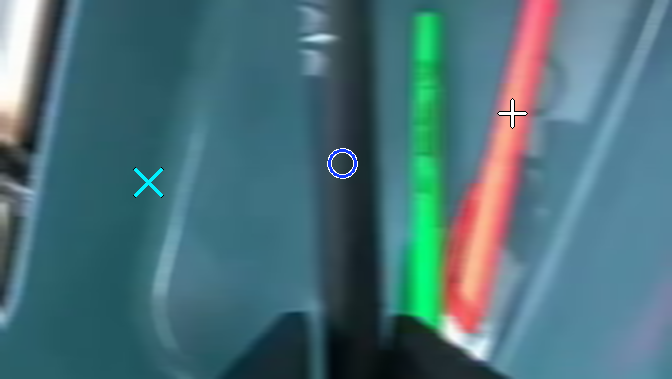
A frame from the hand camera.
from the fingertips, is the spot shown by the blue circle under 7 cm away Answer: Yes.
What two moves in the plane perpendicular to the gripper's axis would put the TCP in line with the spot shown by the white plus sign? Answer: The end effector points straight at the spot shown by the white plus sign after shifting 6.5 cm right and 1.3 cm up.
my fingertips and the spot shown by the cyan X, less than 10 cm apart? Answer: No.
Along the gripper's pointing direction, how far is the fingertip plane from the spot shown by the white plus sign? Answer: Ignoring sideways offset, the spot shown by the white plus sign is ahead of the fingertips along the gripper's pointing direction by 13.9 cm.
